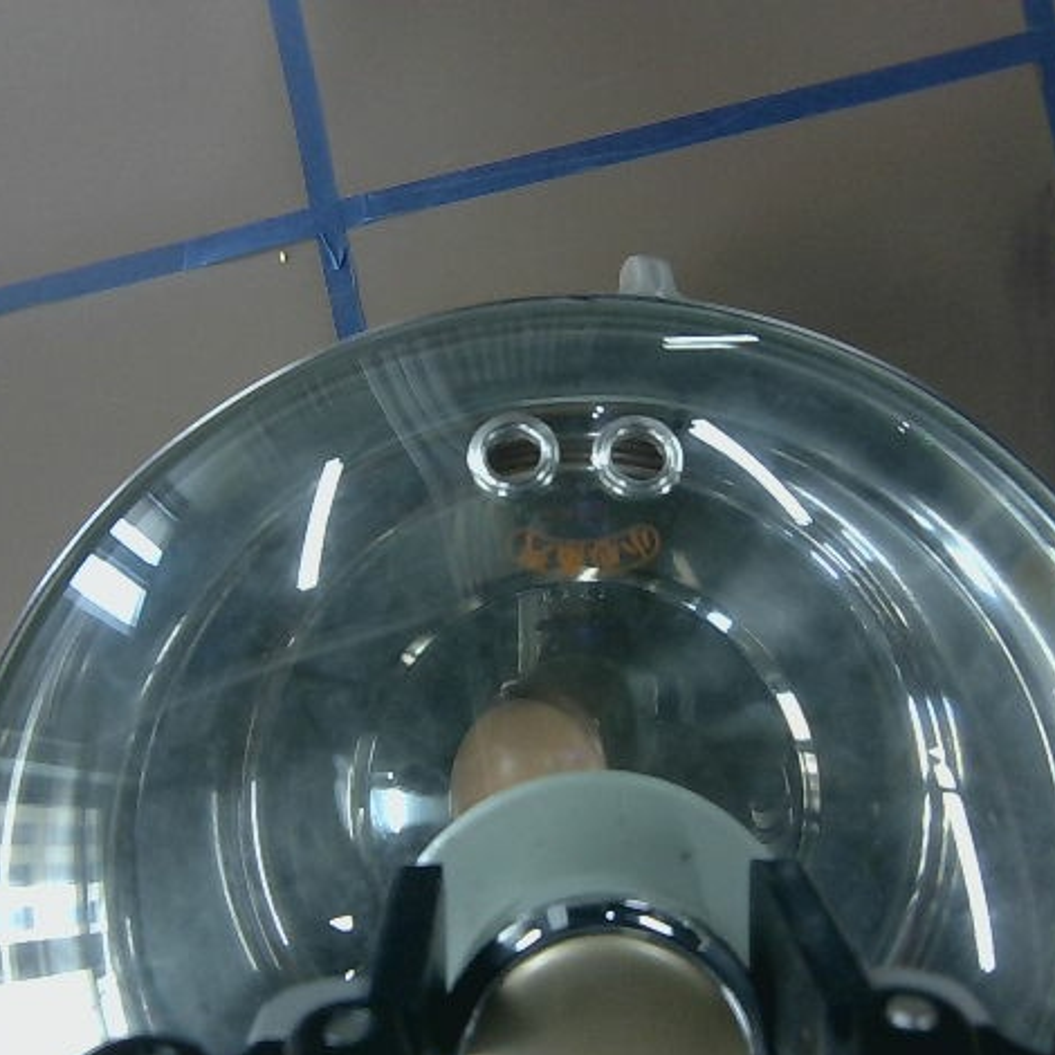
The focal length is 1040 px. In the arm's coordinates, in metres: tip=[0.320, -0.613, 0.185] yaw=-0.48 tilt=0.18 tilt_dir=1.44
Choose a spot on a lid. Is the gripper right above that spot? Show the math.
Lid: pixel (679, 539)
Going straight down, the gripper lands at: (595, 921)
Error right in the picture ≈ 0.023 m
Error up in the picture ≈ 0.065 m
Picture right, in the arm's axes = (cos(yaw), sin(yaw)) = (cos(-0.48), sin(-0.48)) = (0.887, -0.462)
Picture up, in the arm's axes = (-sin(yaw), cos(yaw)) = (0.462, 0.887)
Move = error right × picture right + error up × picture up = 0.023 × (0.887, -0.462) + 0.065 × (0.462, 0.887) = (0.050, 0.047) m
New position = tip + move = (0.320, -0.613) + (0.050, 0.047) = (0.370, -0.566) m
Distance to move = √(0.050² + 0.047²) = 0.069 m
Lined up (within 0.02 m)? 0.069 ≥ 0.02, so no
